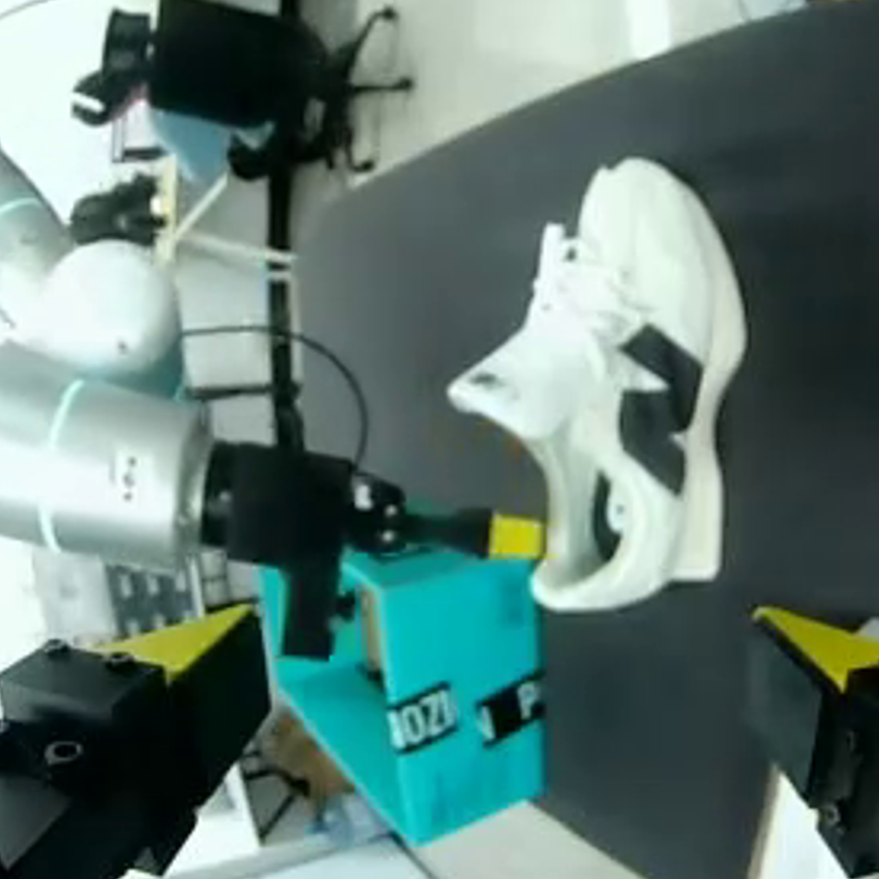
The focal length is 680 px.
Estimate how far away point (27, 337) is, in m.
0.323
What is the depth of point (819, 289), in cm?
36.4
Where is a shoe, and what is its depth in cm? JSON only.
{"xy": [637, 381], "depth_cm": 40.0}
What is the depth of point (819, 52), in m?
0.344
